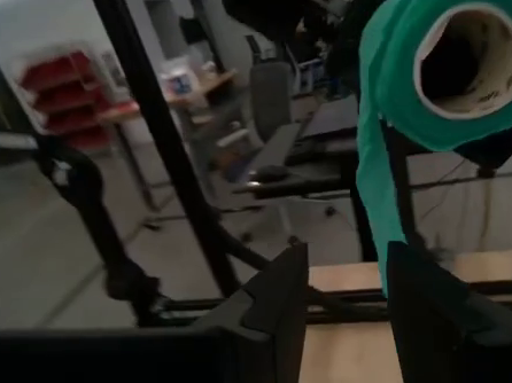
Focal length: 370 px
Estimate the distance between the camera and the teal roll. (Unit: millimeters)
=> 97mm
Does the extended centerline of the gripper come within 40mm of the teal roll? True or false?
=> false
